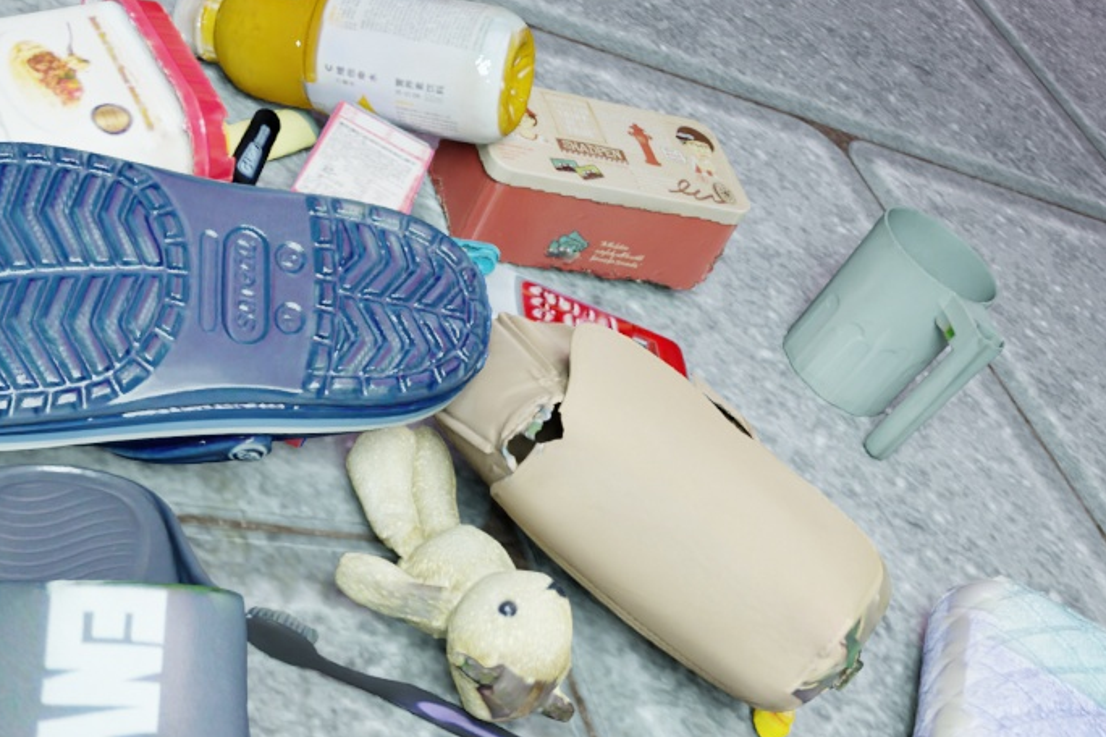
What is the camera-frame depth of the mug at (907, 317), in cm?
89.1
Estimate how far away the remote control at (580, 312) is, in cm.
79.3
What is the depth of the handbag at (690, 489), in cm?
61.9
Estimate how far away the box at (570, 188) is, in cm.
85.1
